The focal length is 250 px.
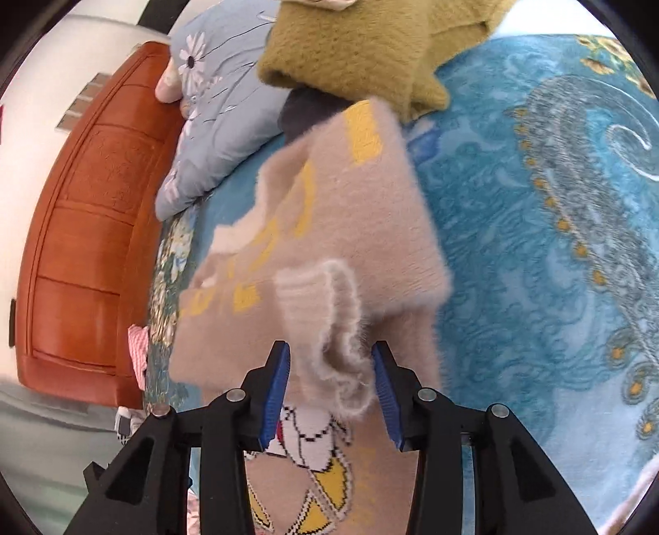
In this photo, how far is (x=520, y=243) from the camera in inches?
4.11

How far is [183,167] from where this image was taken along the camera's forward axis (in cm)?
42.8

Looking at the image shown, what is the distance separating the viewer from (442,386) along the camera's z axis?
120 millimetres

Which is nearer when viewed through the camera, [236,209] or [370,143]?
[370,143]

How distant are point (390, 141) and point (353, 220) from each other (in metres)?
0.052

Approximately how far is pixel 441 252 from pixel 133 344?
0.938 m

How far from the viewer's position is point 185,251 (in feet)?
1.690

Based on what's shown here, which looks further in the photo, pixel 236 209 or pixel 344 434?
pixel 236 209

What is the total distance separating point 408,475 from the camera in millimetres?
110

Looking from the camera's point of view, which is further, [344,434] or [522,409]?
[344,434]

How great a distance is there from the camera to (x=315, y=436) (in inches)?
6.29

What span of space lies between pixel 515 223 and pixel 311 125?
0.163 meters

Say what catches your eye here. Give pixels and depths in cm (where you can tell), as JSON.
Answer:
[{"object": "beige sweater", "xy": [329, 230], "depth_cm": 13.5}, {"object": "wooden headboard", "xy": [90, 214]}]

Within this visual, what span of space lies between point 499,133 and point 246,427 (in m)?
0.203

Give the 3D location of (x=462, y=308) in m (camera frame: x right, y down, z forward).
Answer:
(0.073, 0.014, 0.123)

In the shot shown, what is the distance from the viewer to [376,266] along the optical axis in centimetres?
12.1

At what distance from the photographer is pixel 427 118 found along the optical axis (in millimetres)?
156

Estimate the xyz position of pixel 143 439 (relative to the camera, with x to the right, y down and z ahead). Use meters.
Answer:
(-0.057, 0.048, 0.050)
